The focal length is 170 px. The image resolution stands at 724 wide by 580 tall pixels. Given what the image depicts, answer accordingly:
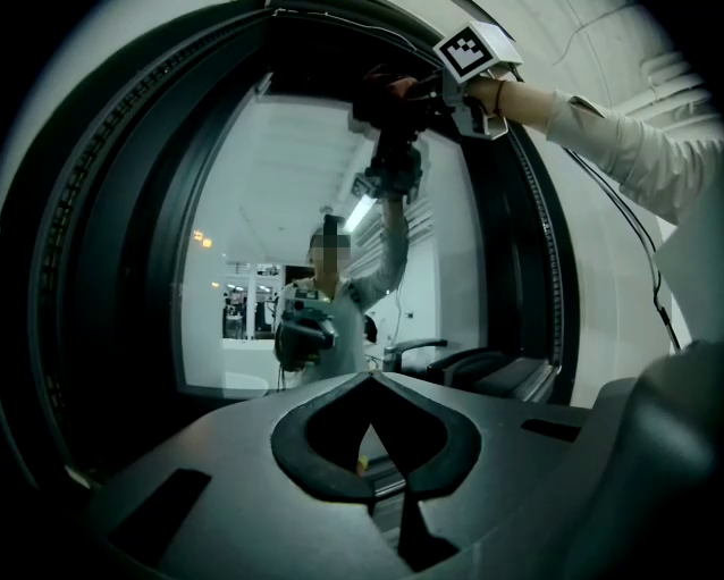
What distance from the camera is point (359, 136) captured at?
4.506ft

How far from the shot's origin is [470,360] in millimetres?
165

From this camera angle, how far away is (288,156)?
158.2 cm

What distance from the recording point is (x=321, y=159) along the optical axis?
1652 mm

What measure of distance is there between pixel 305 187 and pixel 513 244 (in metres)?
2.457

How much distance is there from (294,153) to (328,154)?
388mm

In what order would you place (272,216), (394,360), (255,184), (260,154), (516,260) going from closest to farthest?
(394,360), (516,260), (260,154), (255,184), (272,216)

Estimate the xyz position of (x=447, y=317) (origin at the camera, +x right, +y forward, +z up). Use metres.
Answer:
(0.319, 0.597, -0.102)

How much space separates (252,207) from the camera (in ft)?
7.942

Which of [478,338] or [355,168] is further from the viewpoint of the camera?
[355,168]

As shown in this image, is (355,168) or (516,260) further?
(355,168)

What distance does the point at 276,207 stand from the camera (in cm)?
246.9

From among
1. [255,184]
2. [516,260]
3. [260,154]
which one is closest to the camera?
[516,260]

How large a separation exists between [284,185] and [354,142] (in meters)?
1.150

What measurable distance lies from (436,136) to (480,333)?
0.688 m

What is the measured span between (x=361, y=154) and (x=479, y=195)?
155.2 cm

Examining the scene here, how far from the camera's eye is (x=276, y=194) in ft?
7.183

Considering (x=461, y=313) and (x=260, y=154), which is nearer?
(x=461, y=313)

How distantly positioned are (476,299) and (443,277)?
186 millimetres

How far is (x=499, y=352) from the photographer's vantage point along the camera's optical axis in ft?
0.617

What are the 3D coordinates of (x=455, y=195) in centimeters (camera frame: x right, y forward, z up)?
(33.2, 52.2, 33.7)

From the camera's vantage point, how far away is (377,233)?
10.209ft

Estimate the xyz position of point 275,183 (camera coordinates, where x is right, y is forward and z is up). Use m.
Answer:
(-1.179, 1.975, 1.447)
